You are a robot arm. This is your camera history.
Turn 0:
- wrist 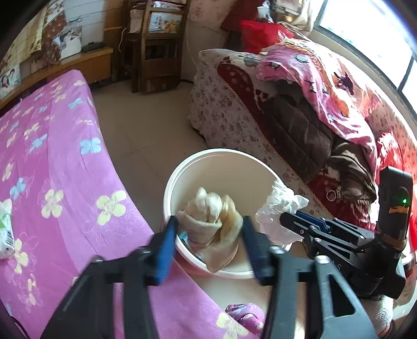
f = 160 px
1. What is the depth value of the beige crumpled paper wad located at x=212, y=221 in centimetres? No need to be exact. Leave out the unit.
12
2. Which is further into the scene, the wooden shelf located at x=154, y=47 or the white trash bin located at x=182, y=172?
wooden shelf
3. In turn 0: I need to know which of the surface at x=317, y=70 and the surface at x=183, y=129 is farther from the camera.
surface at x=183, y=129
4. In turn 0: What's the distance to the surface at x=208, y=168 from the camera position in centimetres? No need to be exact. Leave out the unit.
36
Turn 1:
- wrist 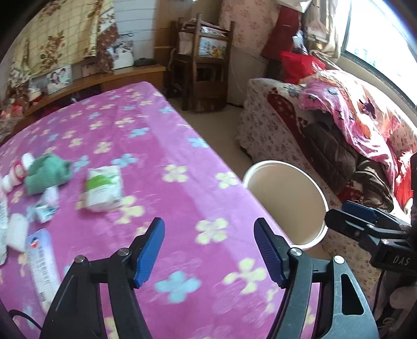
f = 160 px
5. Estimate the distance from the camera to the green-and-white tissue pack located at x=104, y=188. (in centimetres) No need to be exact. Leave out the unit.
18
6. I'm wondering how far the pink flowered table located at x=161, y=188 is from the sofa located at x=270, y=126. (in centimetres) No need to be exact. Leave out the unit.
69
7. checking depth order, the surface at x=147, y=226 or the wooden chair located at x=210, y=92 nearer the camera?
surface at x=147, y=226
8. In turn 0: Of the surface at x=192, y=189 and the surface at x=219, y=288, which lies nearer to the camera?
surface at x=192, y=189
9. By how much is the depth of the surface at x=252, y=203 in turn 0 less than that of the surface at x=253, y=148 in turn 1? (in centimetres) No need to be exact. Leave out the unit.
49
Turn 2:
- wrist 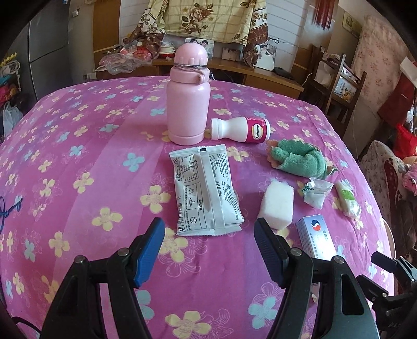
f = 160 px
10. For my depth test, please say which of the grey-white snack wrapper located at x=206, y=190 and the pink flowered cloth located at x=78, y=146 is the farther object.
pink flowered cloth
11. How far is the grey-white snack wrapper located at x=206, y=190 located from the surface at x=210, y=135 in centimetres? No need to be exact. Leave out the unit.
13
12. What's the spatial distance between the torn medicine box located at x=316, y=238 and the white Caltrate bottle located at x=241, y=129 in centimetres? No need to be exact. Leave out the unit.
21
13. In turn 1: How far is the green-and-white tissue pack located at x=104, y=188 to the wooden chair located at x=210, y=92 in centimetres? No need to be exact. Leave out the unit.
130
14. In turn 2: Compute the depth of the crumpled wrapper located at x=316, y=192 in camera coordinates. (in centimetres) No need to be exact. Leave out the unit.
21
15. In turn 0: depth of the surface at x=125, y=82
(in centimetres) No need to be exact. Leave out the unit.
115
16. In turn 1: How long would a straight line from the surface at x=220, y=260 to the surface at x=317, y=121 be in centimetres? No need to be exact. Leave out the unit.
58
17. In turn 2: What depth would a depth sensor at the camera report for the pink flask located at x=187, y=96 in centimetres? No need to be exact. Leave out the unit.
20
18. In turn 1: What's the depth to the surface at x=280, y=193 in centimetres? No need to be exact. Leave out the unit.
50
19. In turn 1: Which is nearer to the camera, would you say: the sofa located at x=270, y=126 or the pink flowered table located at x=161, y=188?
pink flowered table
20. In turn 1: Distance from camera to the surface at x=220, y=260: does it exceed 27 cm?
Nope
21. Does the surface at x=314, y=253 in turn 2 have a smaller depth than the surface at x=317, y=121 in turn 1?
Yep
